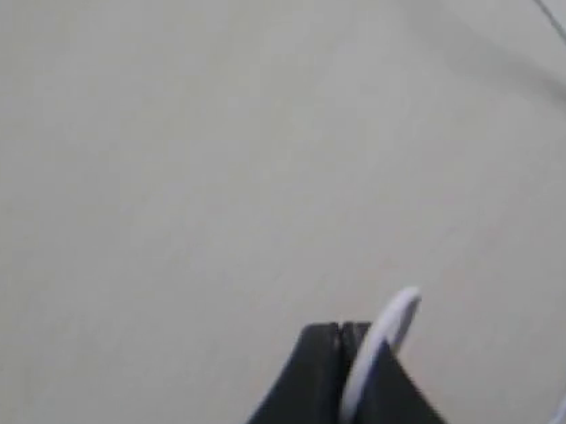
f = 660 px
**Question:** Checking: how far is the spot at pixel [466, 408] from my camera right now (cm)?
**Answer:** 14.9cm.

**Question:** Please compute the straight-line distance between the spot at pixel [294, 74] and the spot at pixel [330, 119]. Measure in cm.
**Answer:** 1.8cm.

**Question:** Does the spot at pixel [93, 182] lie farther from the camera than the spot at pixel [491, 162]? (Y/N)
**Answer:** Y.

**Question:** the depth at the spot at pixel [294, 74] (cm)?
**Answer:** 18.7cm.

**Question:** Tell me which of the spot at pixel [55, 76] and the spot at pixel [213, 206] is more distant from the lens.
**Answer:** The spot at pixel [55, 76].

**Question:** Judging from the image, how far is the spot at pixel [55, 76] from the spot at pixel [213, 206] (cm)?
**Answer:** 7.0cm.

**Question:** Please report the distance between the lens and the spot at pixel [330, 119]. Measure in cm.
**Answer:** 18.0cm.

